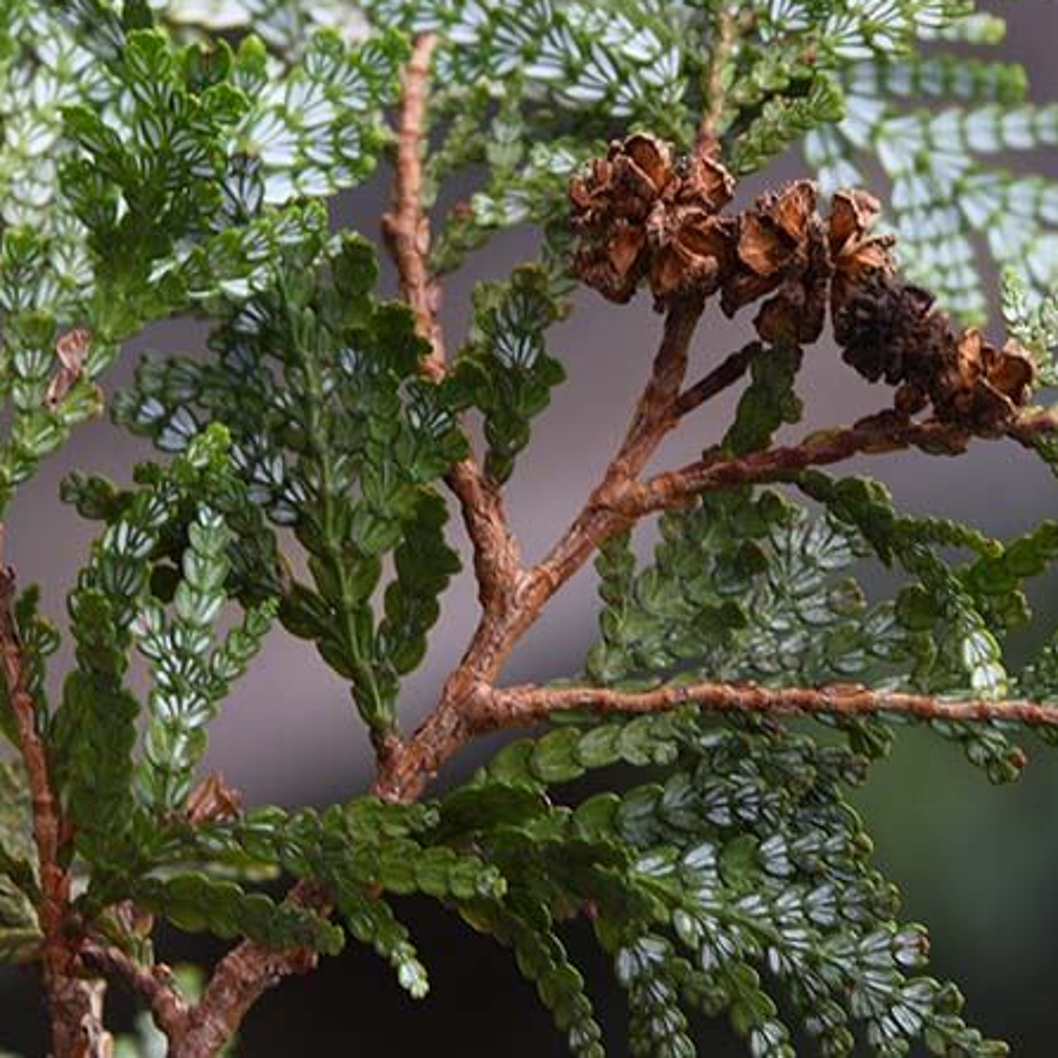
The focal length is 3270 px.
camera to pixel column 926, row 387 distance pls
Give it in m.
0.201
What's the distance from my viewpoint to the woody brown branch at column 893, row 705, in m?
0.203
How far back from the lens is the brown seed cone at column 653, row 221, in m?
0.203
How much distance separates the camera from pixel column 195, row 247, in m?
0.208
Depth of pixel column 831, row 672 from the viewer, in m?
0.205
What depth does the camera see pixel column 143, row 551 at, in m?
0.200
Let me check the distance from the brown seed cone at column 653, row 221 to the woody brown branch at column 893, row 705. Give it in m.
0.034
